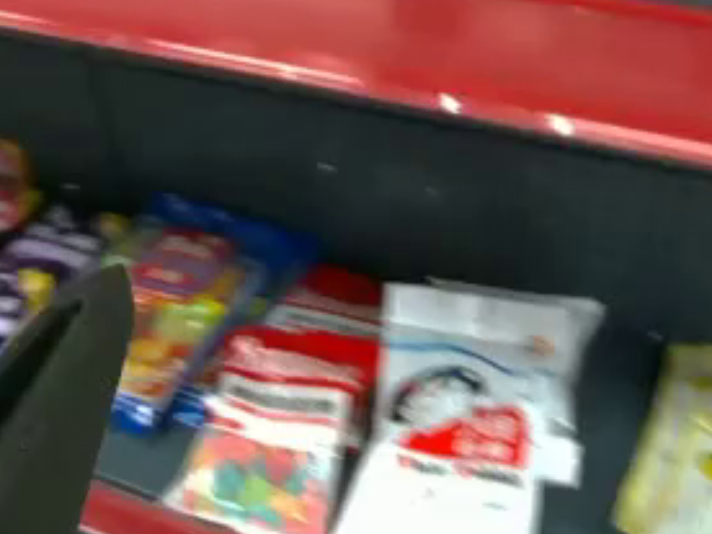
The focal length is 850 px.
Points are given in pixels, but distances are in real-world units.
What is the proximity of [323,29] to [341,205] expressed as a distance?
19.29 inches

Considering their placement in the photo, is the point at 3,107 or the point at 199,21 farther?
the point at 3,107

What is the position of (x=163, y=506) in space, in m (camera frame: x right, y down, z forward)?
(-0.139, 0.177, 0.616)

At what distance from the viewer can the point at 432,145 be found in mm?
690

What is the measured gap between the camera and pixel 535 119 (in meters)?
0.26

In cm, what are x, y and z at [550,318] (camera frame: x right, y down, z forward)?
(15.2, 4.1, 65.1)

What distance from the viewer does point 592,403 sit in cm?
66.3

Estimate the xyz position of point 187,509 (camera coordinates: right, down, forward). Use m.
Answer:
(-0.120, 0.176, 0.607)

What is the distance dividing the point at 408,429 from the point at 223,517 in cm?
14.5

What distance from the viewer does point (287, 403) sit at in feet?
2.07

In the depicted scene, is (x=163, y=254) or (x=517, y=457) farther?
(x=163, y=254)

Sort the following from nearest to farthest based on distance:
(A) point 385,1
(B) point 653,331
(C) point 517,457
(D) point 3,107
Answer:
(A) point 385,1
(C) point 517,457
(B) point 653,331
(D) point 3,107

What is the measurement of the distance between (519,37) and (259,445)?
1.418 ft

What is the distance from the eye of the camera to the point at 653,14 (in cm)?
23.8

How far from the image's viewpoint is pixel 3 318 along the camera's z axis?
2.488ft

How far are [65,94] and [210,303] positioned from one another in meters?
0.27

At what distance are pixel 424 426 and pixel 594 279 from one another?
0.21m

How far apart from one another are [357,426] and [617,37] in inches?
17.13

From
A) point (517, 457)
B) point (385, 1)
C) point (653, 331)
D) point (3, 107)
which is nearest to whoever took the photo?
point (385, 1)

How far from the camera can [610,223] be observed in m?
0.67

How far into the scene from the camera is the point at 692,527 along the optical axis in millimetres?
545

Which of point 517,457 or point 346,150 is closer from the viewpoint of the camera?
point 517,457

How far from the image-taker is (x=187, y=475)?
621 millimetres
